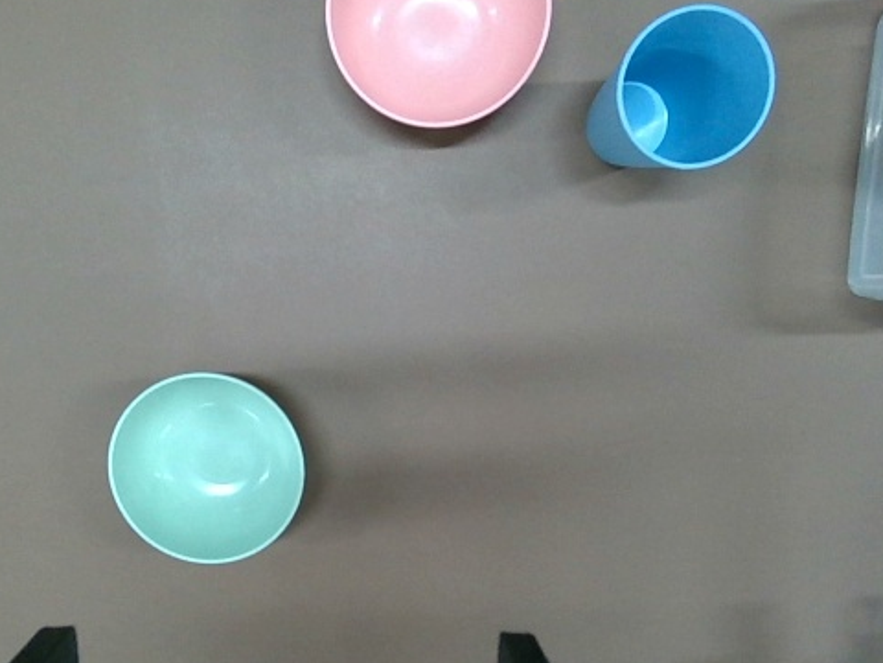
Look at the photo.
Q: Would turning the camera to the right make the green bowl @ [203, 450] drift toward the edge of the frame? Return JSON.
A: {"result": "yes"}
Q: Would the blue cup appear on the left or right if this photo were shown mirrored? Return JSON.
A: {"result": "left"}
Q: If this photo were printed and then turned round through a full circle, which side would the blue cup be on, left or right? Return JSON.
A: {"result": "right"}
